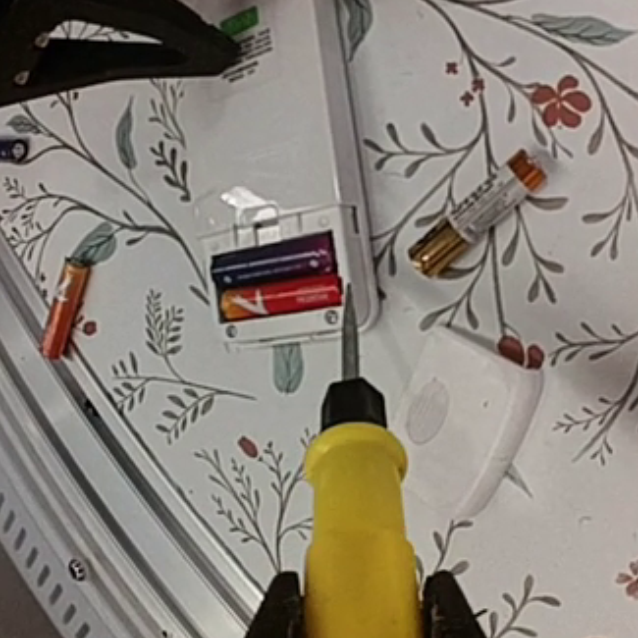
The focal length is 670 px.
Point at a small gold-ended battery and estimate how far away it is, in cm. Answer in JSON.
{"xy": [521, 179], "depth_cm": 16.9}
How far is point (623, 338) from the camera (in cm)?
16.4
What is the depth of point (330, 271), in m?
0.188
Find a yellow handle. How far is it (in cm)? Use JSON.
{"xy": [364, 623], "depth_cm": 7.6}
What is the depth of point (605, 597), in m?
0.162
